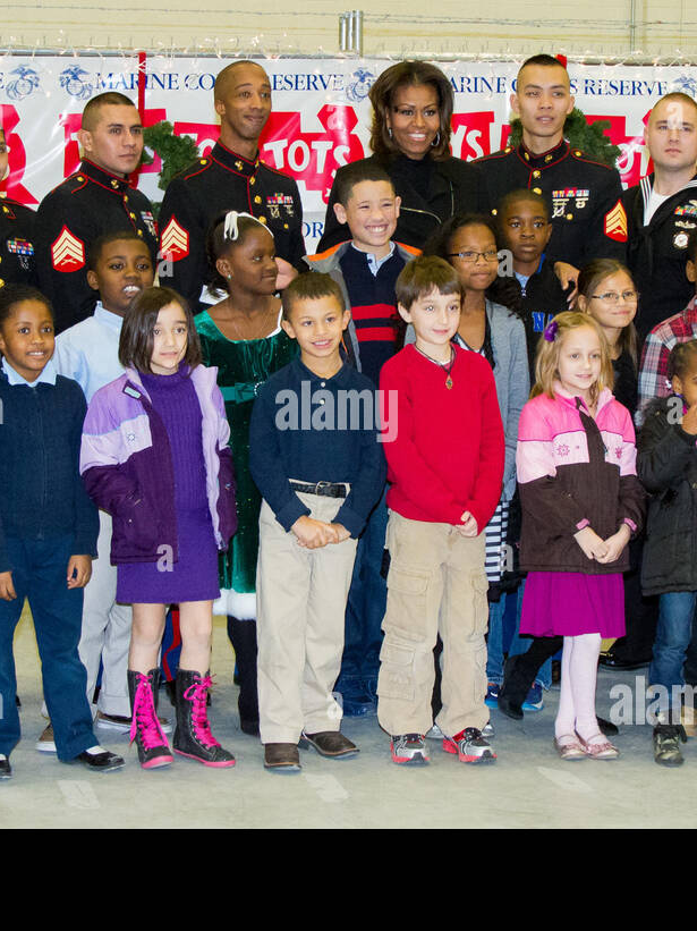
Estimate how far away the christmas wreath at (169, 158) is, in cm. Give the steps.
Edge pixels: (158, 186), (198, 148)
True span ≈ 26.7 cm
Span in the image = √((198 - 158)² + (186 - 148)²) = 55 px
Focal length ≈ 1490 px
Depth = focal length × true span / span in the image = 1490 × 26.7 / 55 = 723.3 cm
